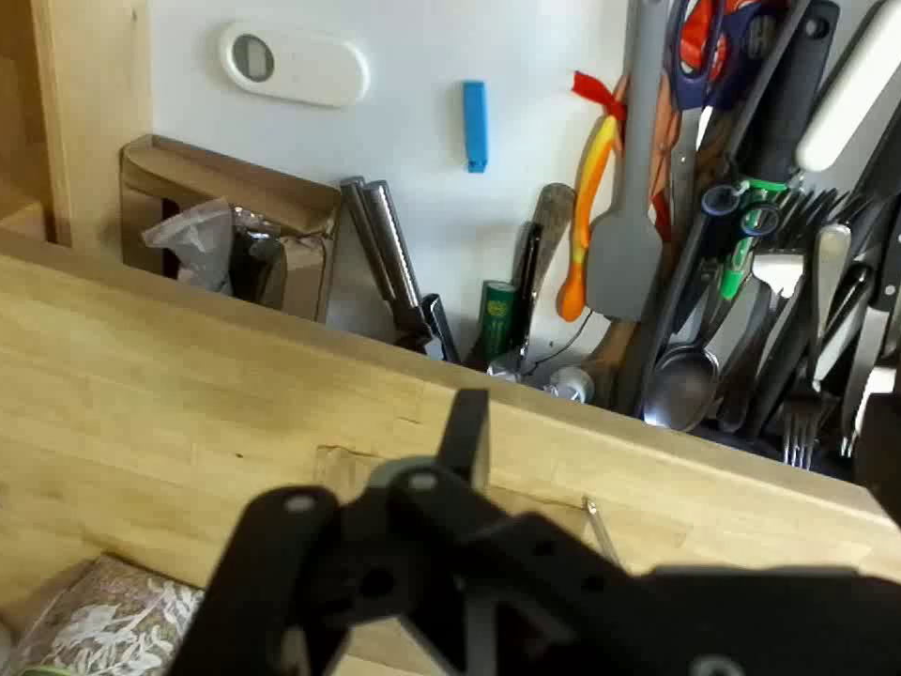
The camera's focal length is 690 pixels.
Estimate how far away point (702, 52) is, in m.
0.44
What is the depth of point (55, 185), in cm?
44.4
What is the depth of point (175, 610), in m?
0.46
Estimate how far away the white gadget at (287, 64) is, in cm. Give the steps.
Physical size ~ 10.7 cm
Edges: (218, 52), (370, 80)
Size in pixels = sqrt((370 - 218)**2 + (80 - 52)**2) = 155 px
Distance from the camera = focal length * physical size / size in pixels = 690 * 10.7 / 155 = 47.6 cm
